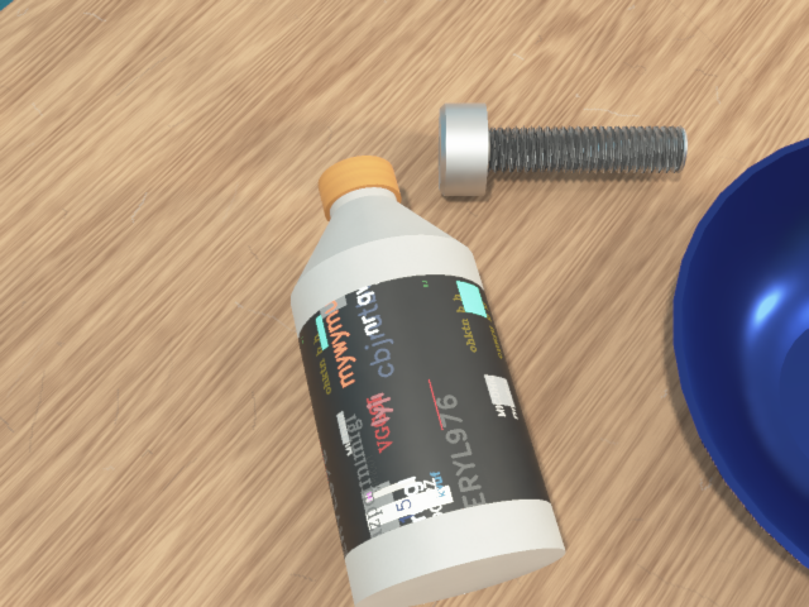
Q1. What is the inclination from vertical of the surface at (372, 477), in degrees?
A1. 53

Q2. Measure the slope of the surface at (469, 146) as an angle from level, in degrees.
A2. 30

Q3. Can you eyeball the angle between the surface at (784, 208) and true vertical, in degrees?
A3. 35

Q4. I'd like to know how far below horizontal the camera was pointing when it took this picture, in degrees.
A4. 65

